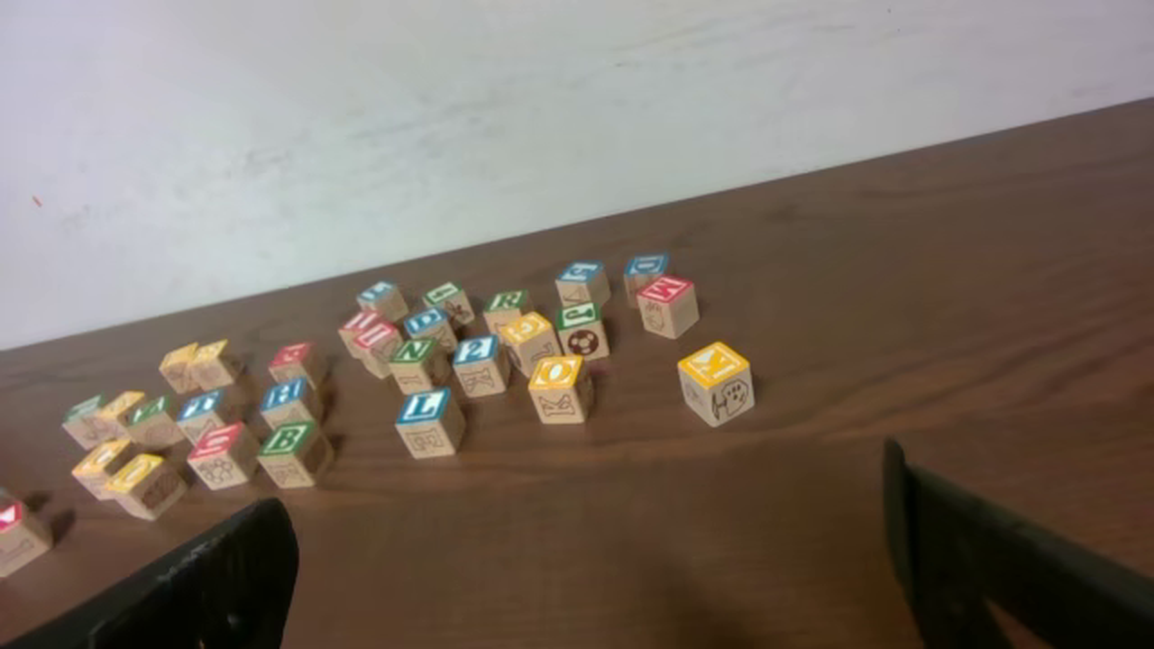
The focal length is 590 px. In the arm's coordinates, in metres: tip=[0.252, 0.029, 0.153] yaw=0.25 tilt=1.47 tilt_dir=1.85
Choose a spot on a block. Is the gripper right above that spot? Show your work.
Block: at (714, 375)
Spot straight below the gripper: below the image
Error right in the image ≈ 0.048 m
Error up in the image ≈ 0.199 m
Image right, in the arm's axes = (cos(yaw), sin(yaw)) = (cos(0.25), sin(0.25)) = (0.969, 0.247)
Image up, in the arm's axes = (-sin(yaw), cos(yaw)) = (-0.247, 0.969)
Move = error right × image right + error up × image up = 0.048 × (0.969, 0.247) + 0.199 × (-0.247, 0.969) = (-0.003, 0.205) m
Target = tip + move = (0.252, 0.029) + (-0.003, 0.205) = (0.249, 0.234) m
Distance to move = √((-0.003)² + 0.205²) = 0.205 m
Lined up (within 0.02 m)? 0.205 ≥ 0.02, so no
